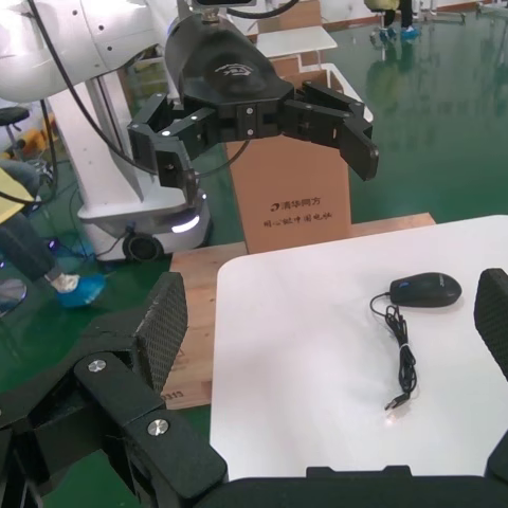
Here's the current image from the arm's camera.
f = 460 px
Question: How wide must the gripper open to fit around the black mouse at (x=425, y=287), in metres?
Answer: 0.050 m

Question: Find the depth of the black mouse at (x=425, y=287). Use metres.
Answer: 0.667 m

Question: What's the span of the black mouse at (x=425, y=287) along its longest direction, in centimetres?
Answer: 10.3 cm

